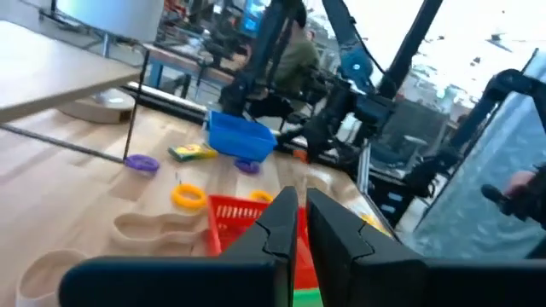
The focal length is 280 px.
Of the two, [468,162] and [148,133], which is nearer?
[148,133]

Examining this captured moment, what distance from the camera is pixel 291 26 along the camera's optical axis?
2.121 ft

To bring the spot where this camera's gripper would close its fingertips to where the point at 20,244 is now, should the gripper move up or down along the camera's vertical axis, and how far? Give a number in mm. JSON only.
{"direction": "down", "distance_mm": 64}

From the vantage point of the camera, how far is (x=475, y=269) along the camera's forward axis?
0.035 meters

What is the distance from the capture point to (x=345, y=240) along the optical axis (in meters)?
0.066

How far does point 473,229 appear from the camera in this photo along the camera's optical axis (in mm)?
1911

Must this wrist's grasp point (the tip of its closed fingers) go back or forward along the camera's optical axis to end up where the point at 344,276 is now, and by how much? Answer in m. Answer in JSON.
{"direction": "back", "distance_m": 0.045}

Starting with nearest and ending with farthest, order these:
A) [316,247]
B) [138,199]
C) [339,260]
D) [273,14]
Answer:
[339,260] < [316,247] < [138,199] < [273,14]

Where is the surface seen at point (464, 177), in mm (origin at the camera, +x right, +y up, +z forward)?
(1397, -163, 2015)

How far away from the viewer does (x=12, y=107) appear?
177 millimetres

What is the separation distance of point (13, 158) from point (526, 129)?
222.0 cm

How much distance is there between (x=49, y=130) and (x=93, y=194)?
17.3 centimetres

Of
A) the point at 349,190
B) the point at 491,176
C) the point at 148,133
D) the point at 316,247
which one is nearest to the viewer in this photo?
the point at 316,247

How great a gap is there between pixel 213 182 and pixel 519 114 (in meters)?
2.052

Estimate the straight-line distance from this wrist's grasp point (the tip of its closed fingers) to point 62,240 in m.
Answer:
0.285

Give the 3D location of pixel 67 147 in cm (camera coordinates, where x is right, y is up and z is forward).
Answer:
(-30.9, 1.1, 40.8)

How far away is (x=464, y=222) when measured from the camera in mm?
1963

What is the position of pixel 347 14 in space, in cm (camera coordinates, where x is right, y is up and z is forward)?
(14.8, 28.8, 55.9)

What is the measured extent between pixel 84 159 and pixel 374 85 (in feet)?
1.790

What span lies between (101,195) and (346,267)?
0.376 m

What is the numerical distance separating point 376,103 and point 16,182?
0.606 metres

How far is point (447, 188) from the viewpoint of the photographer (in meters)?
2.140

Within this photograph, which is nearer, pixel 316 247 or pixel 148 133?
pixel 316 247

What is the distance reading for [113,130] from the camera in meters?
0.505

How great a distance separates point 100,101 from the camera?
512mm

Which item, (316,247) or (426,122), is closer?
(316,247)

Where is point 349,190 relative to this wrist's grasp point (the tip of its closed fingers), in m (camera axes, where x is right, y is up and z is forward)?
(0.170, -0.066, 0.560)
